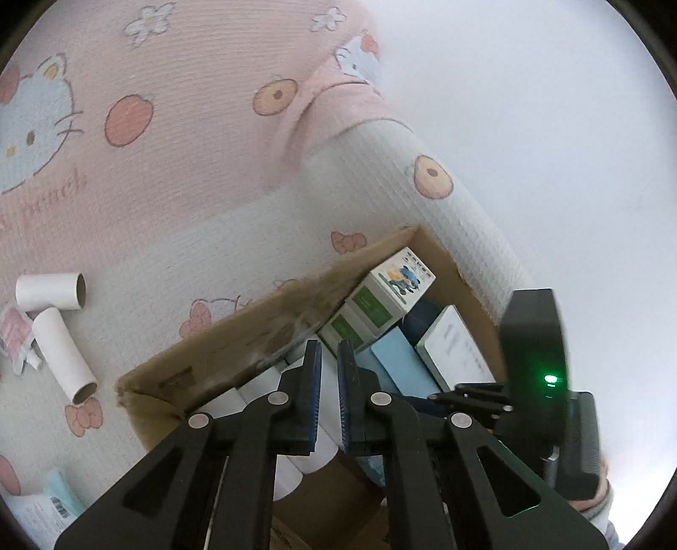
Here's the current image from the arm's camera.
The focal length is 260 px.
The distance from the camera to the surface at (258, 322) comes out to 125 mm.
In the depth comparison of the surface at (296, 328) and the surface at (200, 317), the closer one is the surface at (296, 328).
Measured point to point, the surface at (296, 328) and the surface at (200, 317) are 150 mm apart.
The estimated depth of the surface at (160, 299) from the camera is 254 mm.
A straight line from the surface at (467, 334) to the surface at (136, 163) would be 433 mm long.
